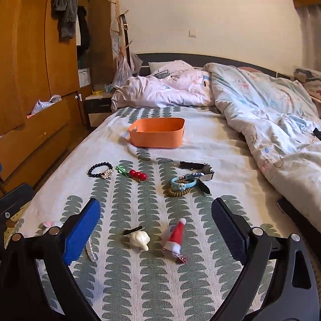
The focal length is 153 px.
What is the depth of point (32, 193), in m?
0.104
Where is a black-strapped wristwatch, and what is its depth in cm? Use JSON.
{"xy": [197, 168], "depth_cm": 42.1}
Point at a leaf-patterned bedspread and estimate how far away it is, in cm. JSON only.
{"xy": [133, 284], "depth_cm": 18.6}
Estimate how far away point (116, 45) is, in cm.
115.3
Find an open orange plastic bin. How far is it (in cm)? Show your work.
Pixel: (156, 135)
Edge pixels: (129, 133), (183, 133)
Apparent size = 183 − 129 = 54 px
Physical size ≈ 19.0 cm
Distance from the camera = focal length × physical size ÷ apparent size = 153 × 19.0 ÷ 54 = 53.8 cm
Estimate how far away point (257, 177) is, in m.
0.374
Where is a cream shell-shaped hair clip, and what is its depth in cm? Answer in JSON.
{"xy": [140, 239], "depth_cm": 23.6}
